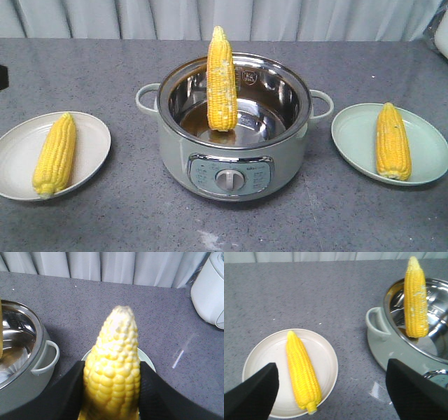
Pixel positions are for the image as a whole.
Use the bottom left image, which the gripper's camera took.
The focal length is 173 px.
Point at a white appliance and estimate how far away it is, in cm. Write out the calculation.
Position in the image: (209, 288)
Edges: (207, 260), (207, 321)
Size in the image = 321 - 260 = 61 px
Physical size: about 19.1 cm
Distance from the camera = focal length * physical size / size in the image = 173 * 19.1 / 61 = 54.2 cm
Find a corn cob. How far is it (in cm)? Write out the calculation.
Position in the image: (113, 357)
Edges: (85, 362), (140, 364)
Size in the image = sqrt((140 - 85)^2 + (364 - 362)^2) = 55 px
Physical size: about 3.4 cm
Distance from the camera = focal length * physical size / size in the image = 173 * 3.4 / 55 = 10.7 cm
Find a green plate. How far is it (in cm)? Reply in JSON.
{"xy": [144, 358], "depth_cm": 46.3}
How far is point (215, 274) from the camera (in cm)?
49.6
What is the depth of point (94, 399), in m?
0.098
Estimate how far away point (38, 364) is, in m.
0.341
